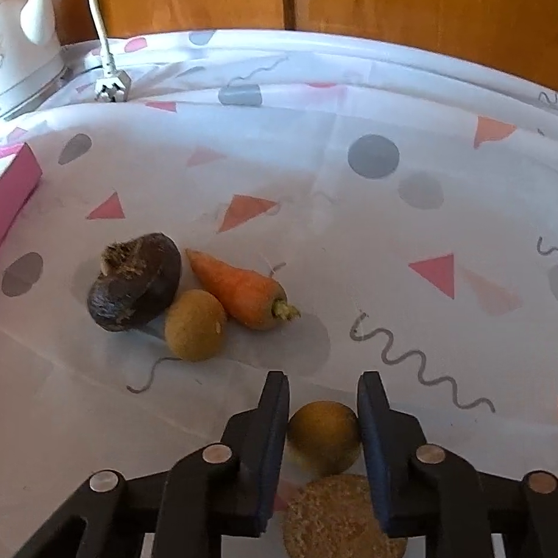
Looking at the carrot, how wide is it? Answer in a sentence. Measured across, the carrot comes to 2.0 cm.
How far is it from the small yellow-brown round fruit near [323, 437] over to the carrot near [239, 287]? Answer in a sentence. The small yellow-brown round fruit near [323, 437] and the carrot are 6.5 cm apart.
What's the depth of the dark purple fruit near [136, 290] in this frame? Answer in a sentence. The dark purple fruit near [136, 290] sits 12.3 cm from the camera.
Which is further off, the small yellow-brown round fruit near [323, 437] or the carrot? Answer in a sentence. Of the small yellow-brown round fruit near [323, 437] and the carrot, the one farther from the camera is the carrot.
